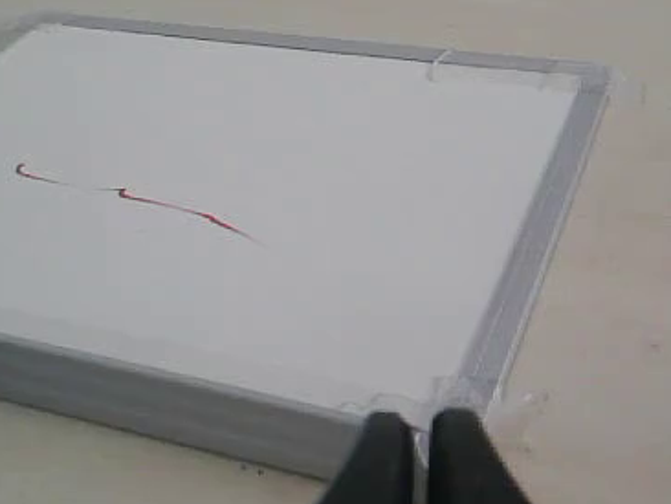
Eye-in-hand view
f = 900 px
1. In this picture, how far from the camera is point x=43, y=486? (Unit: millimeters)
~339 millimeters
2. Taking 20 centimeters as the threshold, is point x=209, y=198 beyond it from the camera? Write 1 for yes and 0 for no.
1
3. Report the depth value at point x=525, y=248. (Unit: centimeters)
~39.9 centimeters
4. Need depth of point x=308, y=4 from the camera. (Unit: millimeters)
~640 millimeters
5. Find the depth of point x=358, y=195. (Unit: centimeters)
~44.6 centimeters
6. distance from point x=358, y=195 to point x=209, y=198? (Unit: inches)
~3.0 inches
